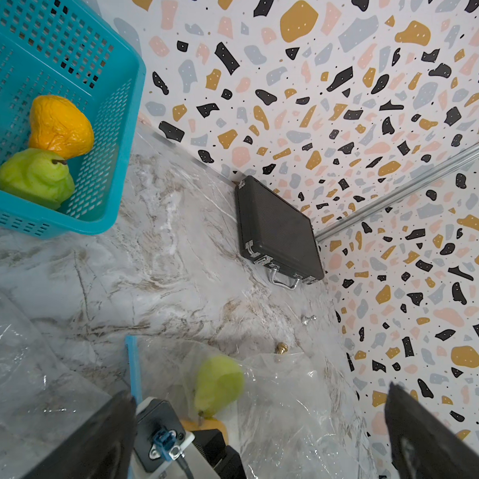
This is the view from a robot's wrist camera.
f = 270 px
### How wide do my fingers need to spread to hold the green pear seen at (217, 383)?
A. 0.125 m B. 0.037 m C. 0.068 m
C

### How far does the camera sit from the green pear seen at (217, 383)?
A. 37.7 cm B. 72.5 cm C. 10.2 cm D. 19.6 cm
A

